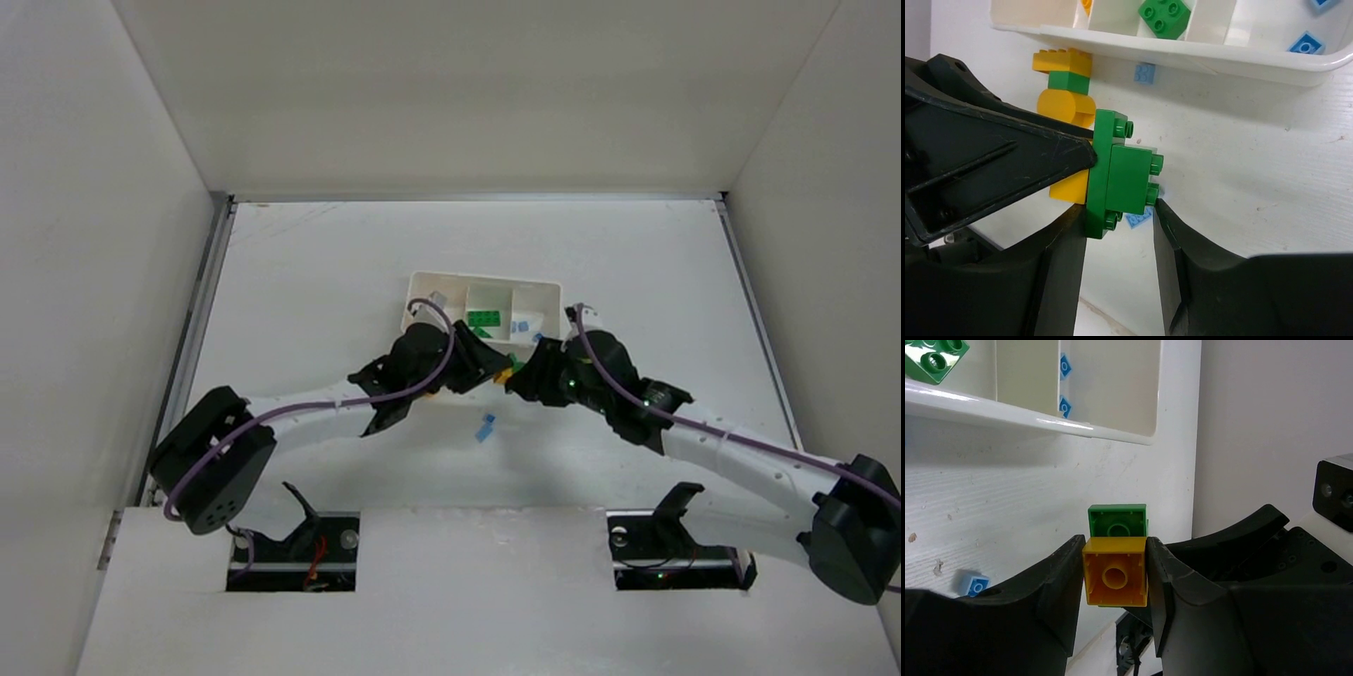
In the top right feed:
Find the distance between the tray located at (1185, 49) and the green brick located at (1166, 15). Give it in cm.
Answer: 10.0
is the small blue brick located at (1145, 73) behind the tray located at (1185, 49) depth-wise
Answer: yes
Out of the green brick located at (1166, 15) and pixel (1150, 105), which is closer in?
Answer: green brick located at (1166, 15)
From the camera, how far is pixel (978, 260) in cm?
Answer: 44.8
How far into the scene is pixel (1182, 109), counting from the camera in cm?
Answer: 24.6
